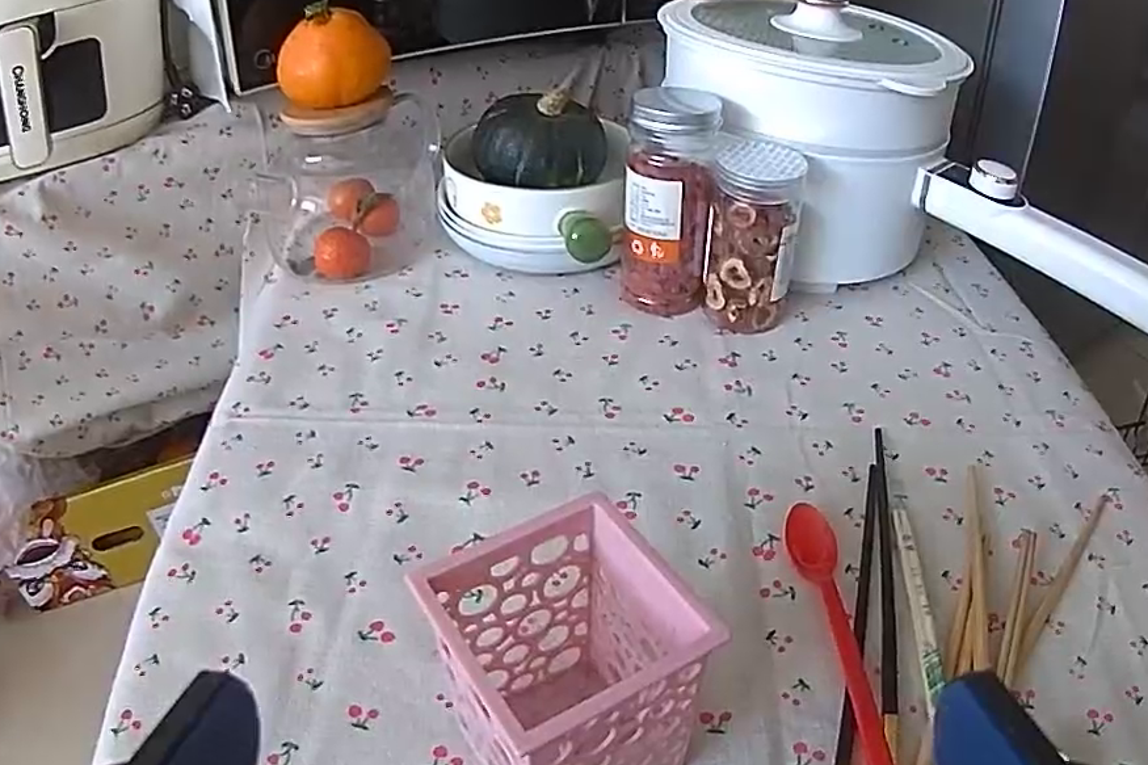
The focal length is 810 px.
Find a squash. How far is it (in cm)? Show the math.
Location: (530, 138)
Endpoints: (473, 148), (605, 133)
Span in pixels = sqrt((605 - 473)**2 + (148 - 133)**2) = 133 px
Actual span ~ 9.6 cm
Depth = focal length * actual span / span in pixels = 810 * 9.6 / 133 = 58.5 cm
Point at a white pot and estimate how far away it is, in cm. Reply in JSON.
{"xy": [850, 84], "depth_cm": 44.6}
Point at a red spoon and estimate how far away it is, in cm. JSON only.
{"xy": [807, 534], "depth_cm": 39.7}
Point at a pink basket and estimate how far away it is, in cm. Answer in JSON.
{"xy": [574, 647], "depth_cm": 32.8}
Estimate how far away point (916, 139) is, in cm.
48.5
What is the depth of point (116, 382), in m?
0.644
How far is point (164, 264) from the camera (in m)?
0.637
